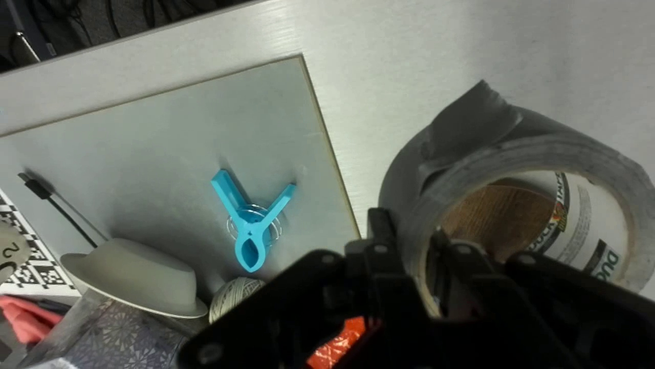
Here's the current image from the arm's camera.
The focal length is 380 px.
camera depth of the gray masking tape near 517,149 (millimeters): 126
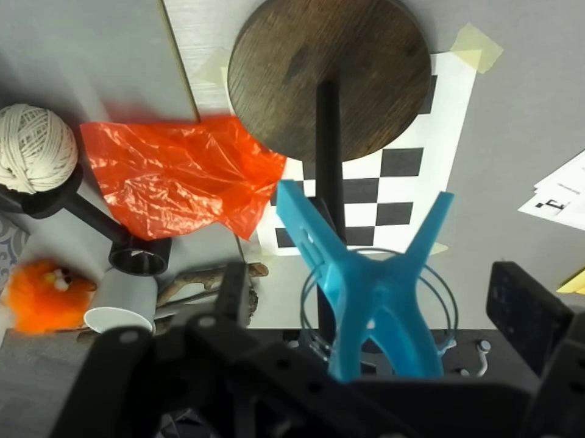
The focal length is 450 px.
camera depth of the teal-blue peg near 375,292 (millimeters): 179
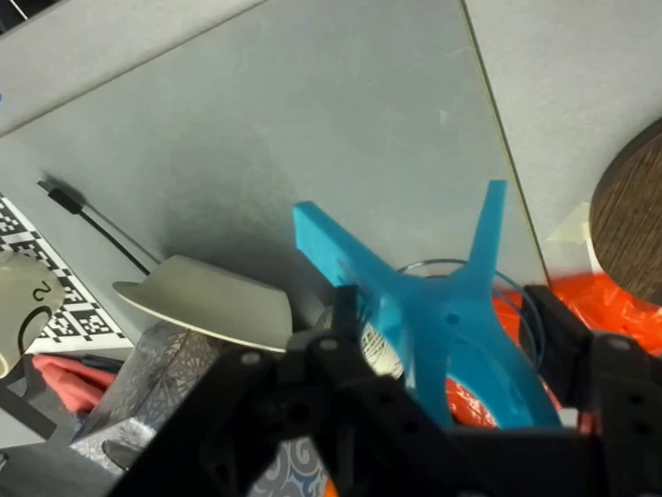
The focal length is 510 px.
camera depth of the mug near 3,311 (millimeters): 470
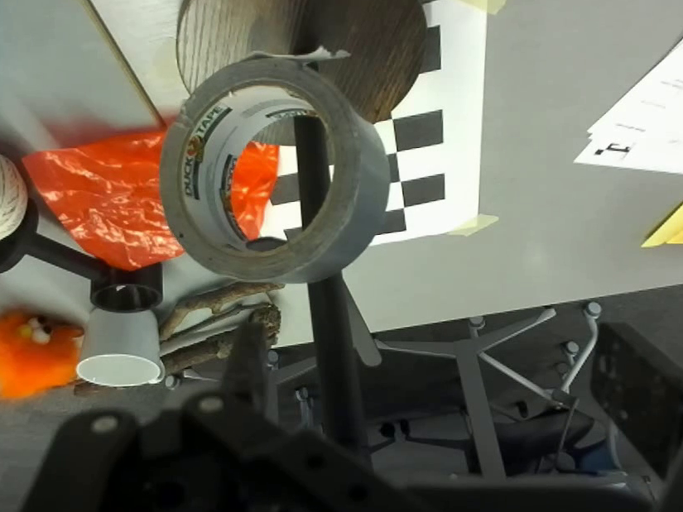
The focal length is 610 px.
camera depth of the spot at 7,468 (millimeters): 3720
